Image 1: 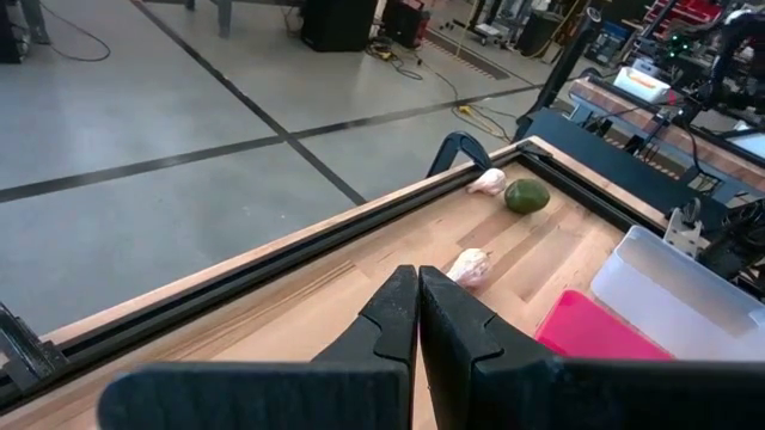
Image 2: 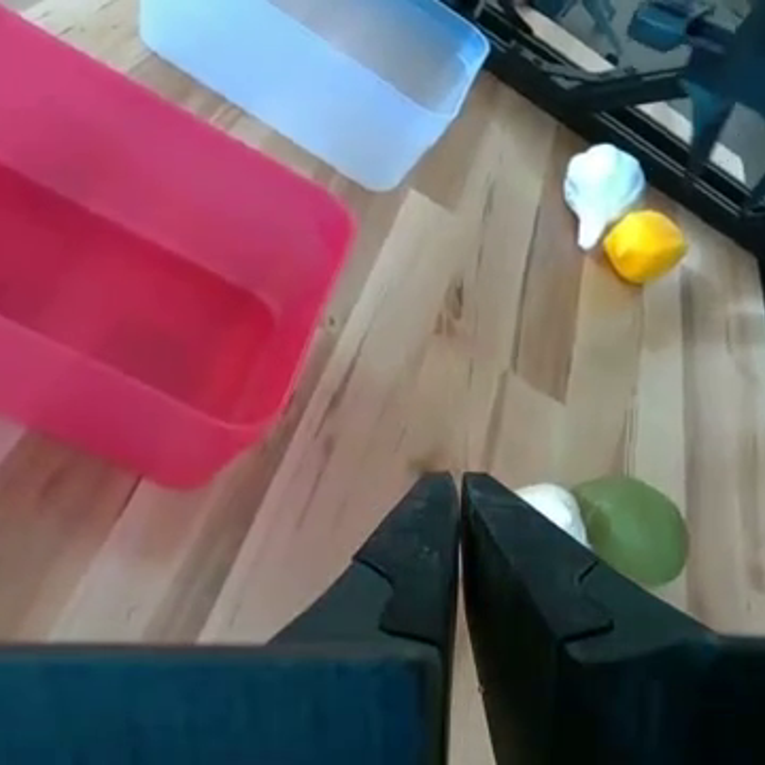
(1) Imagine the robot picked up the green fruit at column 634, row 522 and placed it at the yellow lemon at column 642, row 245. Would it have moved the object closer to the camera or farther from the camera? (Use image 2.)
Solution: Farther
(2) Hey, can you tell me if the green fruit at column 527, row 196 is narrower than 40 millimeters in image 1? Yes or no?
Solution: No
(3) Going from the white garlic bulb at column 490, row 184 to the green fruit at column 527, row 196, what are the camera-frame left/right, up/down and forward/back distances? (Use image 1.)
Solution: 52 millimeters to the right, 20 millimeters down, 20 millimeters back
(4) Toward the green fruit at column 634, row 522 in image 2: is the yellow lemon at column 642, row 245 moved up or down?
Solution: Down
